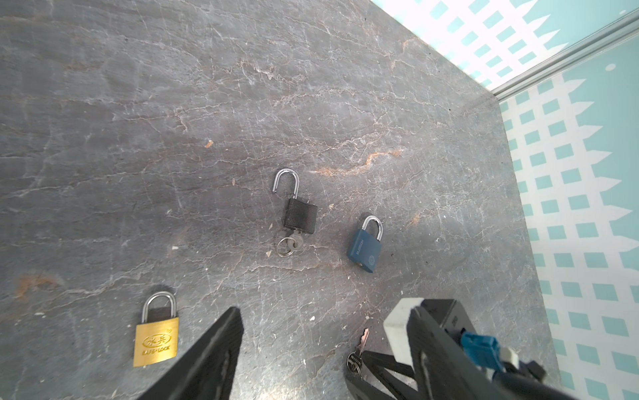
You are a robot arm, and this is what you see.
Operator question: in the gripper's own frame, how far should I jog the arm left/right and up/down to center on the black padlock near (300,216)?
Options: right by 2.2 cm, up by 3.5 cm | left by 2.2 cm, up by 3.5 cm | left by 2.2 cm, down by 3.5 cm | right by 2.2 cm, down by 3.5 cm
left by 2.2 cm, down by 3.5 cm
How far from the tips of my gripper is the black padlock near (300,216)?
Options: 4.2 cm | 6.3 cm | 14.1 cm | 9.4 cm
14.1 cm
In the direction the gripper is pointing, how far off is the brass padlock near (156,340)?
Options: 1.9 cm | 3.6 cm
3.6 cm
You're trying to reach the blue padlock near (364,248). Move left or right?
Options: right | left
right
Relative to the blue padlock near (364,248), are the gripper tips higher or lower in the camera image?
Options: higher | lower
lower
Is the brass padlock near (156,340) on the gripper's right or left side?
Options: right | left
left
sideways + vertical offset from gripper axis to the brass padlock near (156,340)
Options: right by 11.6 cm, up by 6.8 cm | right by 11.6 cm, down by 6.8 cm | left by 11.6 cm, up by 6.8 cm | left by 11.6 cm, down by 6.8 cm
left by 11.6 cm, down by 6.8 cm
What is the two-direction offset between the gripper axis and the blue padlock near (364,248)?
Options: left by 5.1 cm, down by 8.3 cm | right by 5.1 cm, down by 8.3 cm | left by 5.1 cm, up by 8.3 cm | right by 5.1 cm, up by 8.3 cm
right by 5.1 cm, down by 8.3 cm
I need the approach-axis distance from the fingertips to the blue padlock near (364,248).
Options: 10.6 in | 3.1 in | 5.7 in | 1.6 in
5.7 in
